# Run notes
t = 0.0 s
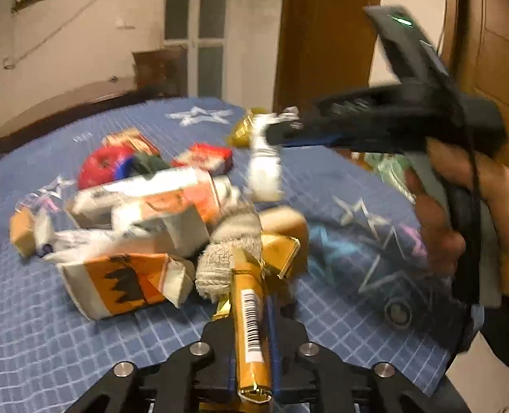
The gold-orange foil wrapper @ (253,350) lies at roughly 70 millimeters from the camera.
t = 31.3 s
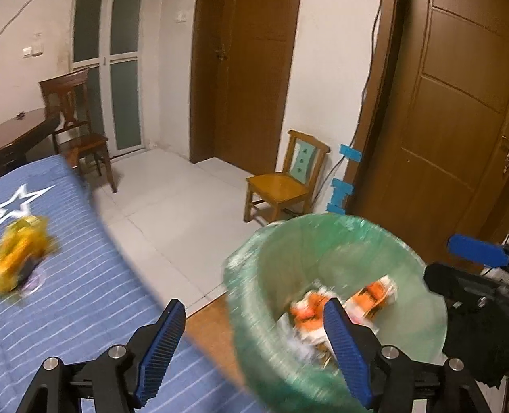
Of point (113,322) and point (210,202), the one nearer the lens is point (113,322).
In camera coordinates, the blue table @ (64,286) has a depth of 171 millimeters.
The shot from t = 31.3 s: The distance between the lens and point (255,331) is 182 millimeters.
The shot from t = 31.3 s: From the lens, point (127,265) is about 205 millimeters away.
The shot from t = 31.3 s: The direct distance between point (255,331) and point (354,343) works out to 127 millimeters.
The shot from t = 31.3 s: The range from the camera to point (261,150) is 1706 millimeters.
